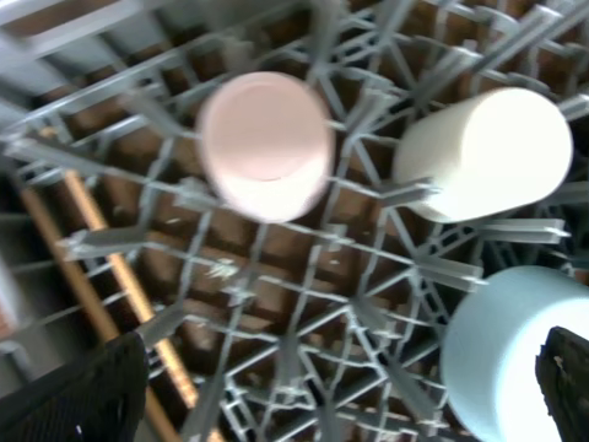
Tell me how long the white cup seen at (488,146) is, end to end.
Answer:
I'd put the white cup seen at (488,146) at 8.8 cm.
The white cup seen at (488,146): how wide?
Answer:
Maybe 5.8 cm.
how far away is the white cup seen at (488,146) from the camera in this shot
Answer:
18.5 cm.
